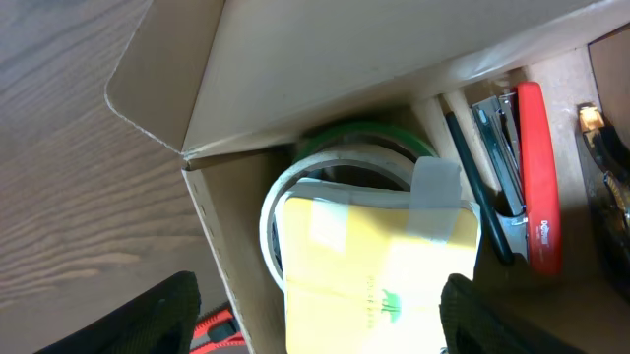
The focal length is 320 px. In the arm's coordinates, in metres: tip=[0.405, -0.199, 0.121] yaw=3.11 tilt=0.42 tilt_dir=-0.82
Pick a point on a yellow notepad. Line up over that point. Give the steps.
Yellow notepad: at (366, 271)
Where the gripper would land: (337, 256)
Error right in the image ≈ 0.011 m
Error up in the image ≈ -0.005 m
Image right, in the arm's axes = (cos(yaw), sin(yaw)) = (cos(3.11), sin(3.11)) = (-1.000, 0.032)
Image up, in the arm's axes = (-sin(yaw), cos(yaw)) = (-0.032, -1.000)
Move = error right × image right + error up × image up = 0.011 × (-1.000, 0.032) + (-0.005) × (-0.032, -1.000) = (-0.011, 0.005) m
Goal = tip + move = (0.405, -0.199) + (-0.011, 0.005) = (0.394, -0.194) m
Length of the move = √((-0.011)² + 0.005²) = 0.012 m
Already lined up (within 0.02 m)? 0.012 < 0.02, so yes
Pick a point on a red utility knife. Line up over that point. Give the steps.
Red utility knife: at (536, 166)
Where the gripper would land: (337, 256)
Error right in the image ≈ 0.083 m
Error up in the image ≈ 0.030 m
Image right, in the arm's axes = (cos(yaw), sin(yaw)) = (cos(3.11), sin(3.11)) = (-1.000, 0.032)
Image up, in the arm's axes = (-sin(yaw), cos(yaw)) = (-0.032, -1.000)
Move = error right × image right + error up × image up = 0.083 × (-1.000, 0.032) + 0.030 × (-0.032, -1.000) = (-0.084, -0.027) m
Goal = tip + move = (0.405, -0.199) + (-0.084, -0.027) = (0.321, -0.226) m
Length of the move = √((-0.084)² + (-0.027)²) = 0.088 m
Already lined up (within 0.02 m)? 0.088 ≥ 0.02, so no
